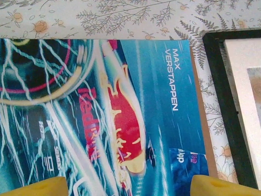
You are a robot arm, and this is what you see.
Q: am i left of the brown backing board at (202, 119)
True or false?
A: True
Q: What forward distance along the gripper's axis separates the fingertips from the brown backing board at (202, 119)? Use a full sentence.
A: In the pointing direction, the distance still to close between the jaws and the brown backing board at (202, 119) is 18.2 cm.
